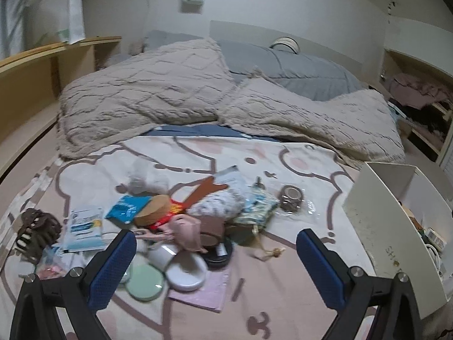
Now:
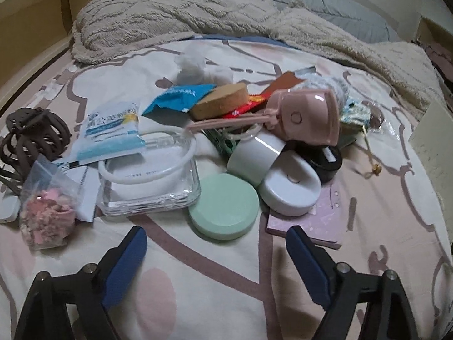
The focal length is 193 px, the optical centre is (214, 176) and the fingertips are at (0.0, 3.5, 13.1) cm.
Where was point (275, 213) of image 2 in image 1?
[175, 289]
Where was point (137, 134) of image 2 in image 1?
[101, 237]
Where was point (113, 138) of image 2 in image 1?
[87, 239]
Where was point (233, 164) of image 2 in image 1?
[150, 260]
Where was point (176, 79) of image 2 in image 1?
[128, 187]
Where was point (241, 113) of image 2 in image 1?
[160, 224]
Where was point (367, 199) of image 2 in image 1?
[257, 278]
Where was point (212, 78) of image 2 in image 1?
[151, 188]
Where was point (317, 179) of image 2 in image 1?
[205, 269]
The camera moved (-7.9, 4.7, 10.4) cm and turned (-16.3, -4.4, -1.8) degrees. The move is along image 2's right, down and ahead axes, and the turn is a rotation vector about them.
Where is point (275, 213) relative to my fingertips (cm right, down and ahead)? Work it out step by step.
Same point in image 1: (175, 289)
Lens distortion: too large to triangulate
Depth by eye ≈ 13.3 cm
Right of the camera ≈ 4.4 cm
Down from the camera ≈ 2.7 cm
From the fingertips = (right, down, depth) - fingertips = (4.4, 2.7, 13.3) - (0.0, 3.5, 13.1) = (4.4, -0.8, 0.2) cm
If I closed now, would that point be between the fingertips? maybe
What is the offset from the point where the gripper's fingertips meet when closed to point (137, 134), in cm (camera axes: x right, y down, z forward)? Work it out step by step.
Same point in image 1: (101, 237)
Lens distortion: too large to triangulate
Depth by eye ≈ 14.5 cm
Right of the camera ≈ -6.2 cm
Down from the camera ≈ -3.4 cm
From the fingertips = (right, down, depth) - fingertips = (-6.2, -3.4, 14.5) - (0.0, 3.5, 13.1) = (-6.2, -6.9, 1.4) cm
If I closed now, would that point be between the fingertips? no
